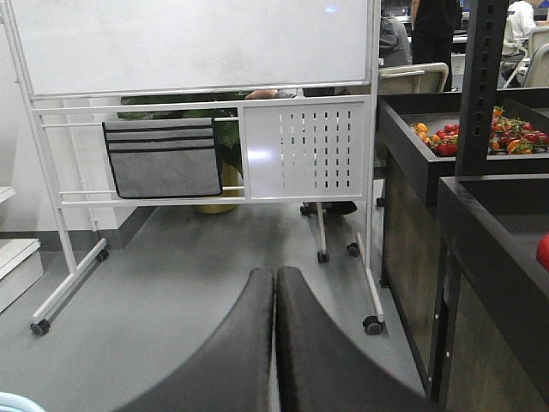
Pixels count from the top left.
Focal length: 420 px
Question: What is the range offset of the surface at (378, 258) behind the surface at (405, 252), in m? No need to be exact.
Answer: 0.5

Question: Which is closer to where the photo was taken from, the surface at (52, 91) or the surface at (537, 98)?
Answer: surface at (537, 98)

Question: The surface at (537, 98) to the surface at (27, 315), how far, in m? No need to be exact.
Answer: 2.0

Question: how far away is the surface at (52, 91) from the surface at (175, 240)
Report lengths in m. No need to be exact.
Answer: 1.0

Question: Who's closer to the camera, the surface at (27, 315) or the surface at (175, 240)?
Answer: surface at (27, 315)

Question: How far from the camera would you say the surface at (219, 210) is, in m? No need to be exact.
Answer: 2.5

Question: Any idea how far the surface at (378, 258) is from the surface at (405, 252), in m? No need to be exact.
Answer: 0.5

